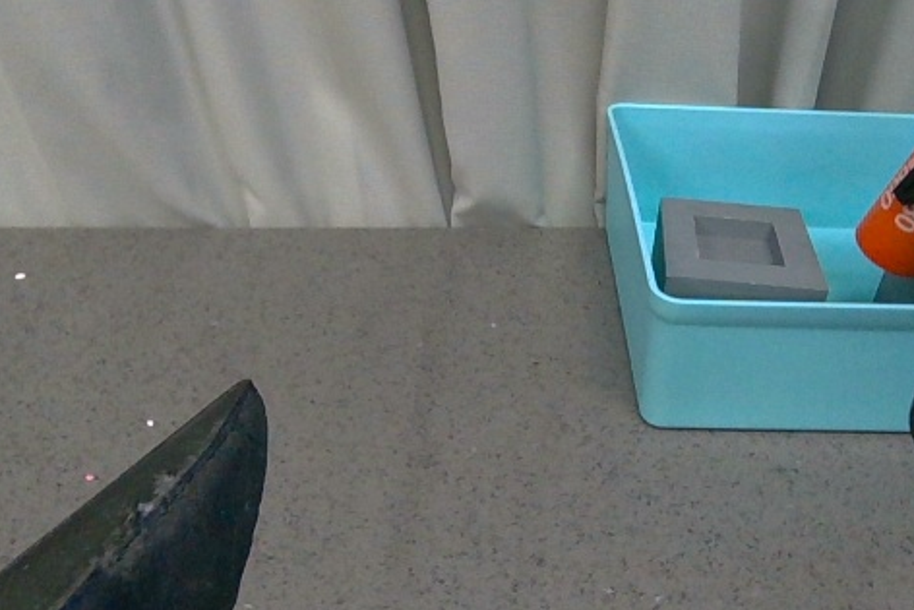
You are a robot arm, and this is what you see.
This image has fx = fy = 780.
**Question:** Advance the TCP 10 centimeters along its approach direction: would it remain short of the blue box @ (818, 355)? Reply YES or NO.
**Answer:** YES.

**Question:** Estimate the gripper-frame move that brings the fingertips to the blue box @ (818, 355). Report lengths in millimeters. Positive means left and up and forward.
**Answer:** [-155, -181, 247]

